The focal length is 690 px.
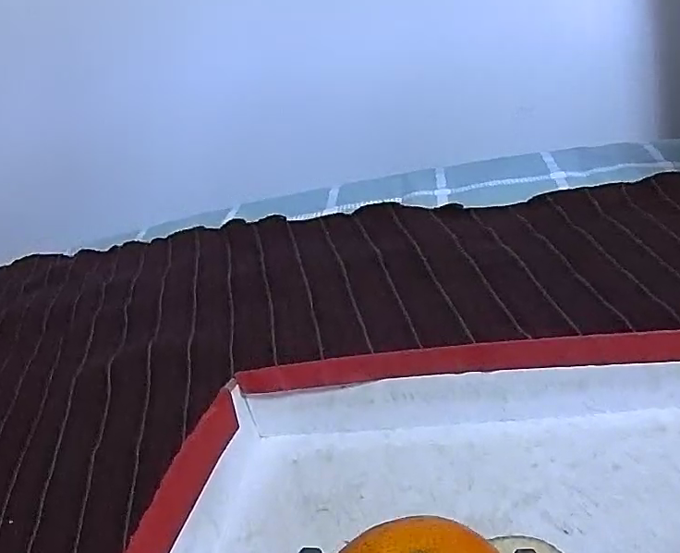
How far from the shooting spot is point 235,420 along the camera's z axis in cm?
27.8

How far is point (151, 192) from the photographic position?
0.93 meters

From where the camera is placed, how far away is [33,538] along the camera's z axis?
0.28 meters

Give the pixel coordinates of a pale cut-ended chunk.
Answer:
[545,552]

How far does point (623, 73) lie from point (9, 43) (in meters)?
0.80

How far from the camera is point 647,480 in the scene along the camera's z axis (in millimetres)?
222

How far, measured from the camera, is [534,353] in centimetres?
25.7

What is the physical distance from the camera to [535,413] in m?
0.26

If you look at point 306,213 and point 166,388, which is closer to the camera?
point 166,388

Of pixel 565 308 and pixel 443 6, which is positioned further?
pixel 443 6

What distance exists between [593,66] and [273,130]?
39.1cm

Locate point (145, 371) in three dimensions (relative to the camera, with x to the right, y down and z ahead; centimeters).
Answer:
(-11.2, 5.1, 38.3)

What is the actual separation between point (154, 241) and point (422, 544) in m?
0.49

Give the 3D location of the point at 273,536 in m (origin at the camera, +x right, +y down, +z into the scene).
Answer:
(-0.026, 0.095, 0.244)

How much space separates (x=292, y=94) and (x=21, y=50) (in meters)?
0.40

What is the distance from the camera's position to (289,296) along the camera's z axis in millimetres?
422

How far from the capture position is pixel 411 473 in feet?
0.84
